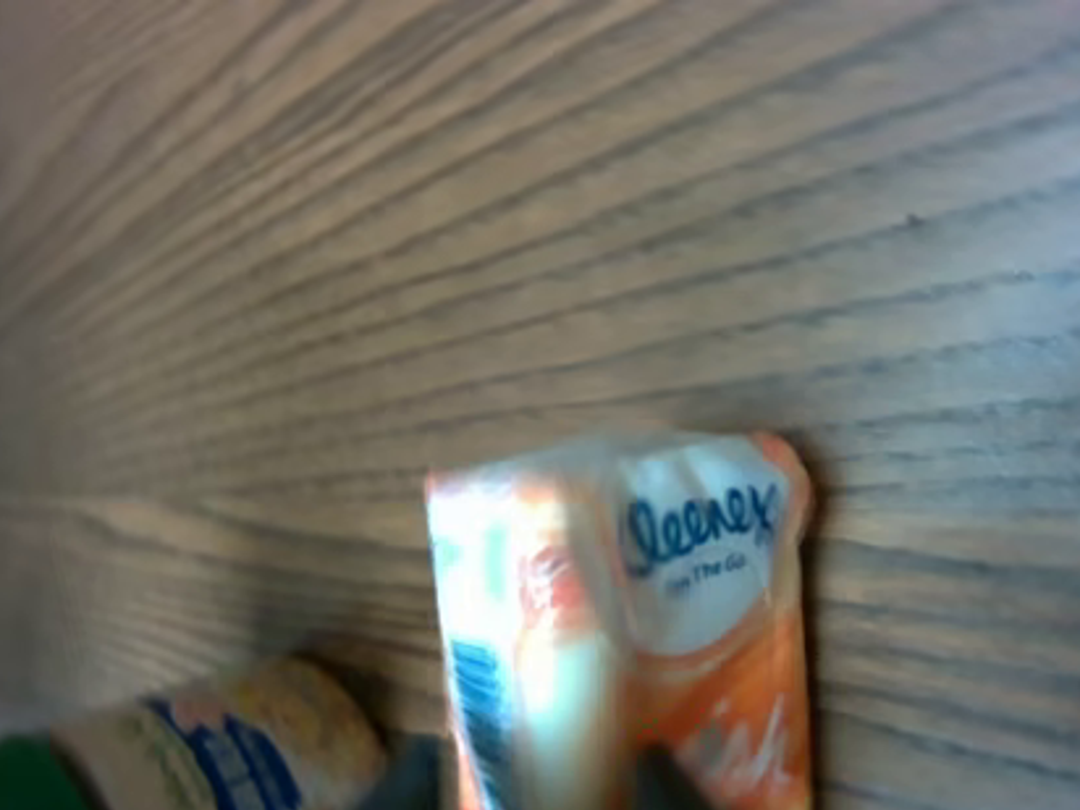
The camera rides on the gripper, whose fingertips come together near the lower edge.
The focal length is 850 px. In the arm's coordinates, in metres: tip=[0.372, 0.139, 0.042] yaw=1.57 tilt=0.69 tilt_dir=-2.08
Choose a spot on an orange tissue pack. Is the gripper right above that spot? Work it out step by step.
Orange tissue pack: at (711, 630)
Going straight down, the gripper lands at: (544, 780)
Gap right in the image ≈ 0.010 m
Gap up in the image ≈ 0.014 m
Image right, in the arm's axes = (cos(yaw), sin(yaw)) = (cos(1.57), sin(1.57)) = (0.001, 1.000)
Image up, in the arm's axes = (-sin(yaw), cos(yaw)) = (-1.000, 0.001)
Move = gap right × image right + gap up × image up = 0.010 × (0.001, 1.000) + 0.014 × (-1.000, 0.001) = (-0.014, 0.010) m
Target = tip + move = (0.372, 0.139) + (-0.014, 0.010) = (0.358, 0.149) m
Distance to move = √((-0.014)² + 0.010²) = 0.017 m
Lined up (within 0.02 m)? 0.017 < 0.02, so yes
